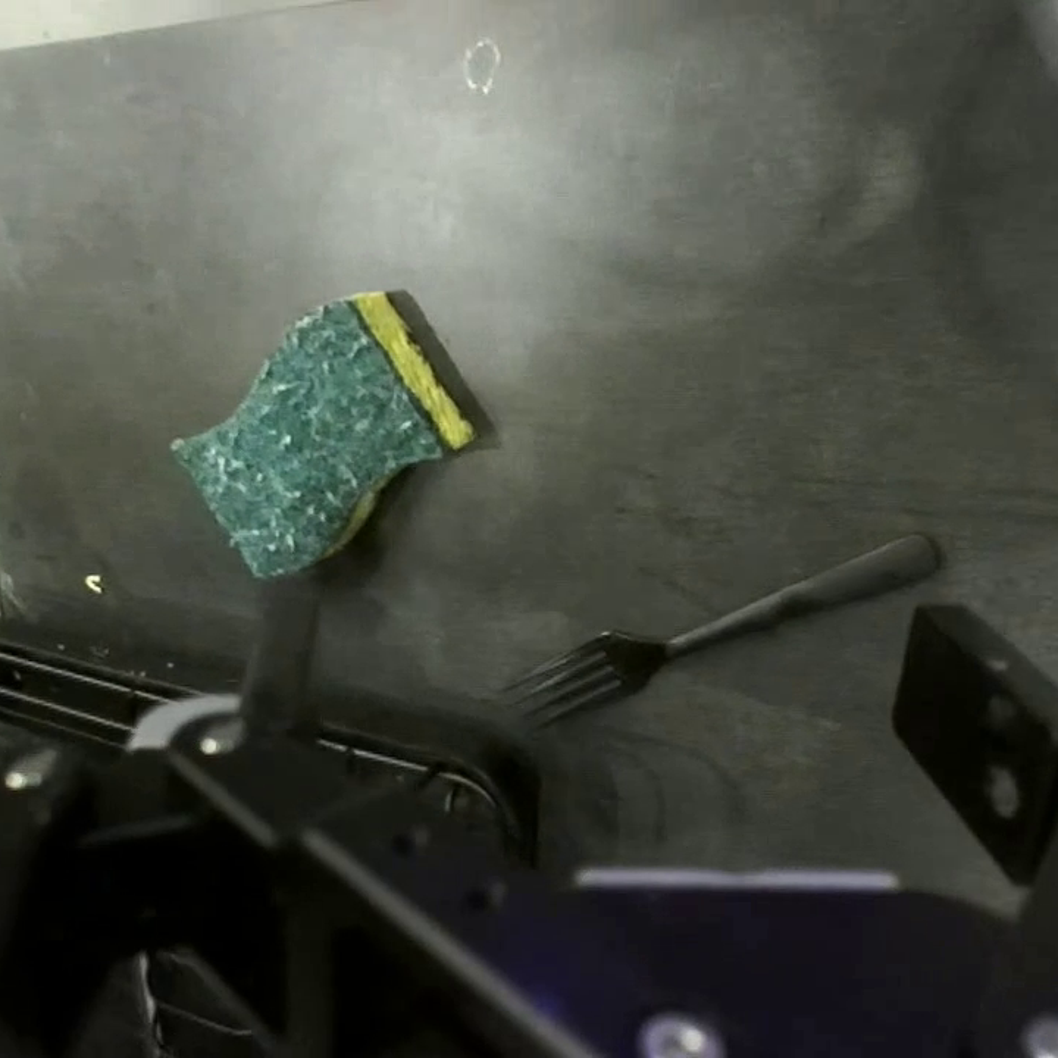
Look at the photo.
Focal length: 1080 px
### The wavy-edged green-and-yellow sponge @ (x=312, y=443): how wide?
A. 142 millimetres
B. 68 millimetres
B

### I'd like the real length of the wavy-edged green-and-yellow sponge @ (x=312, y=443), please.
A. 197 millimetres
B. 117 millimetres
B

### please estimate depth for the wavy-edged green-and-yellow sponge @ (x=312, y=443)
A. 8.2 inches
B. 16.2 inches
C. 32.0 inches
B

